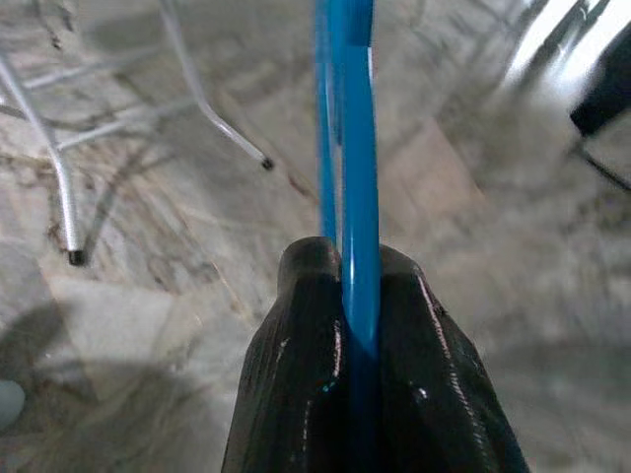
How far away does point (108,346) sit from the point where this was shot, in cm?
It's 79.5 cm away.
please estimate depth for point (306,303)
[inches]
Maybe 2.5 in.
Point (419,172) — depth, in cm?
It's roughly 113.1 cm from the lens.
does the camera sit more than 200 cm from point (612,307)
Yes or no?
No.
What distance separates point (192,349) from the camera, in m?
About 0.811 m from the camera.
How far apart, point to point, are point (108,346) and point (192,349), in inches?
approx 6.5 in
